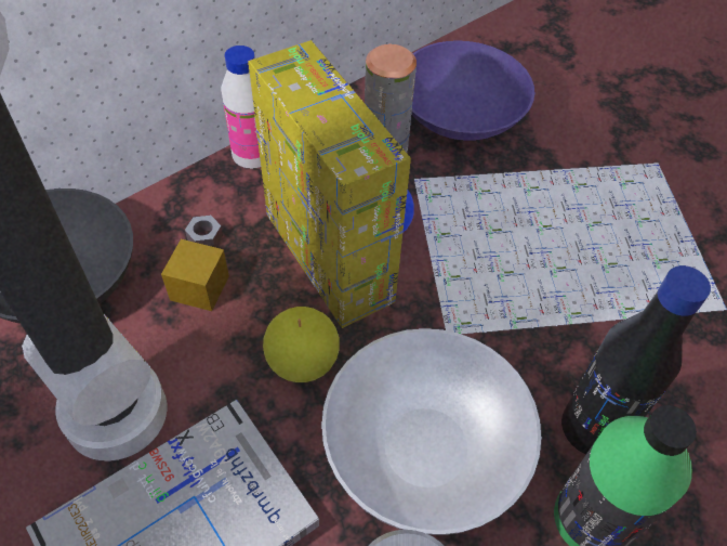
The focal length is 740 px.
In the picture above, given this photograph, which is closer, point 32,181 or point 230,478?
point 32,181

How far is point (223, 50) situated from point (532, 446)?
2.626 ft

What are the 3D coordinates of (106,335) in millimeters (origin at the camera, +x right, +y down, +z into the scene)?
(-192, 46, 564)

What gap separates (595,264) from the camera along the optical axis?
79.1 centimetres

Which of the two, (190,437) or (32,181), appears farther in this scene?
(190,437)

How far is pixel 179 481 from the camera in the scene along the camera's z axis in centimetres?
62.5

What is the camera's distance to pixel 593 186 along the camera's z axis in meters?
0.86

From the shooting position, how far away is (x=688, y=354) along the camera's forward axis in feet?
2.39

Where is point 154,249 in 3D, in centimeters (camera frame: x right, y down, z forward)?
(-21.9, -2.4, 78.8)

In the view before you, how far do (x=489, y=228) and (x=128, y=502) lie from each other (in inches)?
17.88

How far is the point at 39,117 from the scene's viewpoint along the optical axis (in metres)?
1.02

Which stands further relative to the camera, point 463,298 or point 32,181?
point 463,298

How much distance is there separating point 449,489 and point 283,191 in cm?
31.5

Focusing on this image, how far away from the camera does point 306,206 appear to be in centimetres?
67.3

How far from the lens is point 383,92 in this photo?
2.554 feet

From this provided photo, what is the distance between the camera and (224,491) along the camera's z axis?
62.1cm

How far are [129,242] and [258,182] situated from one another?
17.2 cm
